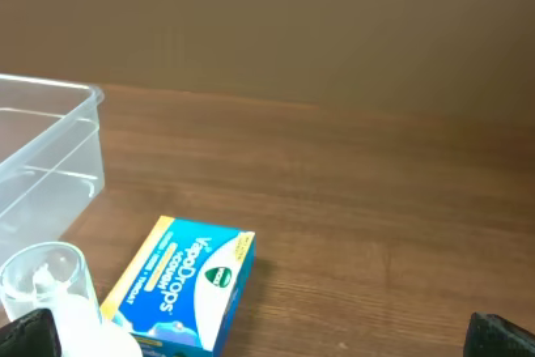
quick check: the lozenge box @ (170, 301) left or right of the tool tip left
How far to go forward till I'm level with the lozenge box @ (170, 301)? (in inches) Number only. 5.8
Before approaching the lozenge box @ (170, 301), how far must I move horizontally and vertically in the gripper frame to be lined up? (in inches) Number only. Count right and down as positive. (-2.7, 4.7)
